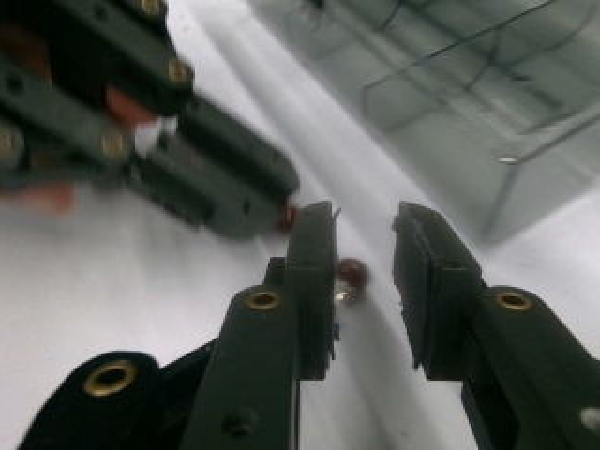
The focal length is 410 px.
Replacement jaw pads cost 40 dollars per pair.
Is it the surface at (141, 233) or the dark red bead @ (353, 274) that's closer to the camera? -> the dark red bead @ (353, 274)
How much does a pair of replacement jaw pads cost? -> A pair costs 40 dollars.
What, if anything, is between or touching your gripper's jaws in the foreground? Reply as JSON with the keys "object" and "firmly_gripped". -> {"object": "small dark red ball-like item beside the left jaw", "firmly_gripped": false}
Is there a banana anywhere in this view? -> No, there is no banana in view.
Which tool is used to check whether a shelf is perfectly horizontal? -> A spirit level
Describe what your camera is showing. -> Your open black gripper is over a white surface near a small dark red ball-like item, with another black robot gripper at the upper left and a clear transparent box at the upper right.
